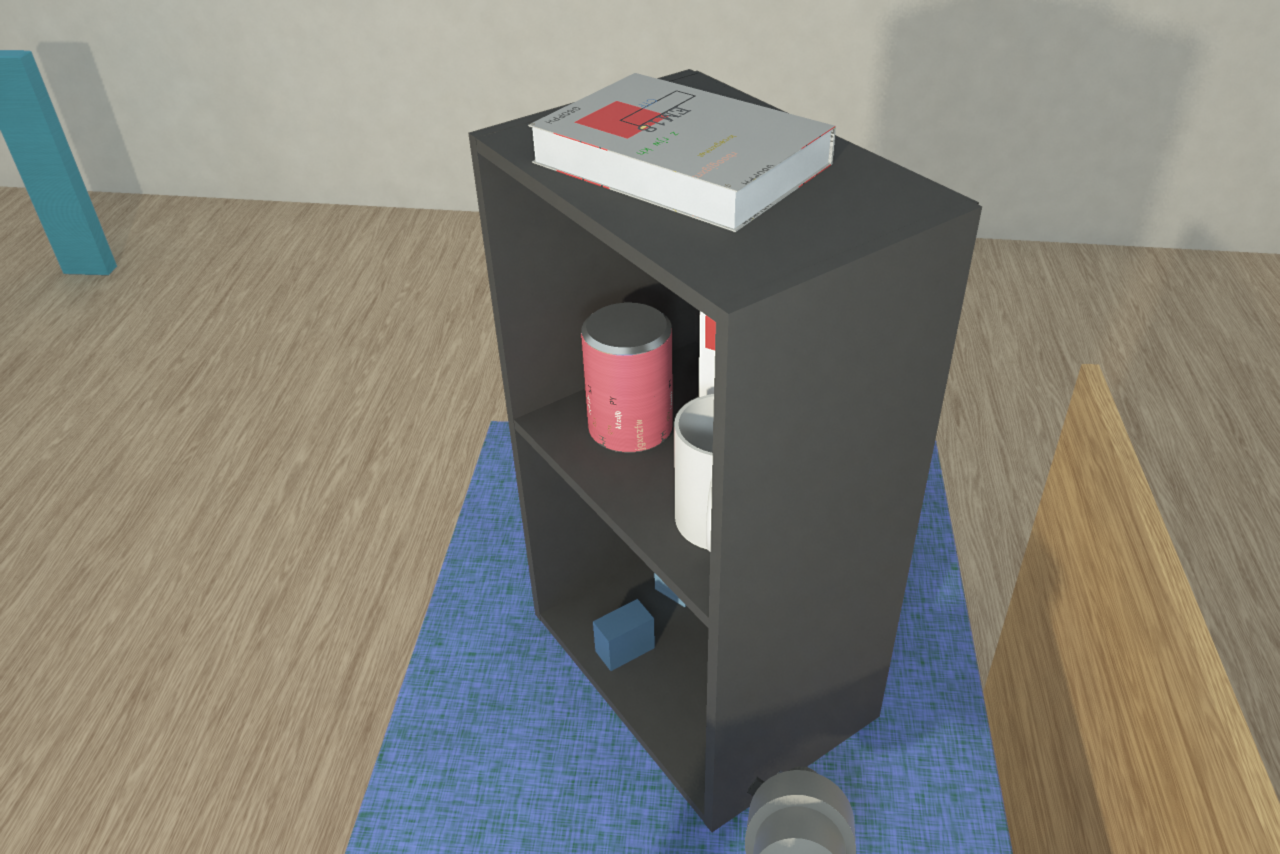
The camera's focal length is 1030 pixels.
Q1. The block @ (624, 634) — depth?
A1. 101.2 centimetres

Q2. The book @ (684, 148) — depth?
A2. 66.8 centimetres

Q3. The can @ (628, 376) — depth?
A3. 82.8 centimetres

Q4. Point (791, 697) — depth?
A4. 86.1 centimetres

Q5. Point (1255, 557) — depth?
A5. 217.5 centimetres

